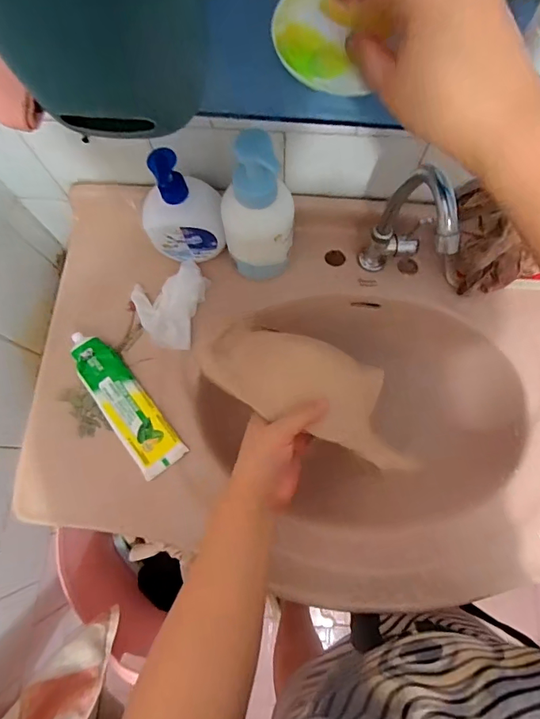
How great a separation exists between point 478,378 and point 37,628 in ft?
2.655

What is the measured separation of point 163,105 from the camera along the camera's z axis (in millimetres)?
275

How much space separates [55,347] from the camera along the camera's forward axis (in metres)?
0.541

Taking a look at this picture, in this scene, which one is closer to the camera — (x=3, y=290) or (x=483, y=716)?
(x=483, y=716)

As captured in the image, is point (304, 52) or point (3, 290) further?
point (3, 290)

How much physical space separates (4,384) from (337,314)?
47.3 cm

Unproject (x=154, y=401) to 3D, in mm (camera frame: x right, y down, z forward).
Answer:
(-140, 51, 521)

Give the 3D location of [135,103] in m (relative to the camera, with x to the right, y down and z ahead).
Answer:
(-0.083, -0.159, 0.266)

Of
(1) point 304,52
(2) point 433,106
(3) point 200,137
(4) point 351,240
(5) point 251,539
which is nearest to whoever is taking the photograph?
(2) point 433,106

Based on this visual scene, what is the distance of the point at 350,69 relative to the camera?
28.3 centimetres

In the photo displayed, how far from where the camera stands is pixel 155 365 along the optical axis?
1.729 ft

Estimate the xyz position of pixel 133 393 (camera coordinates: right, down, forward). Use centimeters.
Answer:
(-16.4, 4.1, 51.7)

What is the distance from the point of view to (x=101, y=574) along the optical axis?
870 mm

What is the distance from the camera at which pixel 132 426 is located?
0.508 metres

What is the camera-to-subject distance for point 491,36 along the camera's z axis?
21.7 cm

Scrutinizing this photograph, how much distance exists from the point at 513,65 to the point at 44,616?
37.24 inches

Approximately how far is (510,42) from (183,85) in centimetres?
18.9

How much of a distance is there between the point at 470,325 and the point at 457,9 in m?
0.383

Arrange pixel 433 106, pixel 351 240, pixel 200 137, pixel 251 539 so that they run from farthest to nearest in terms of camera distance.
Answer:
pixel 351 240, pixel 200 137, pixel 251 539, pixel 433 106

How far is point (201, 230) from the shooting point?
508 mm

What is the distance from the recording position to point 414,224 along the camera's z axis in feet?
1.680

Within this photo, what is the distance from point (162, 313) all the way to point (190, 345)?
0.052m

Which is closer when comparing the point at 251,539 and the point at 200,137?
the point at 251,539
